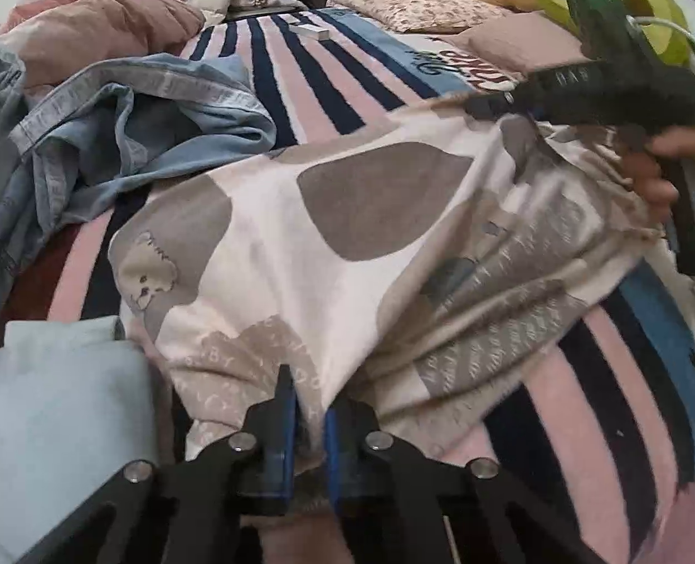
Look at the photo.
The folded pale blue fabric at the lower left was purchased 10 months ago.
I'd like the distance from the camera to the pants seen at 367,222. 15.6 cm.
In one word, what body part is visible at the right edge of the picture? Hand
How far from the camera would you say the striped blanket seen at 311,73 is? 43.7 cm.
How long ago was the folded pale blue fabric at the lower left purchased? 10 months ago
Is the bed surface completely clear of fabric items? No, several fabric items are lying on it.
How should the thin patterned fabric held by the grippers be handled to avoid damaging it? Grip gently without pulling hard
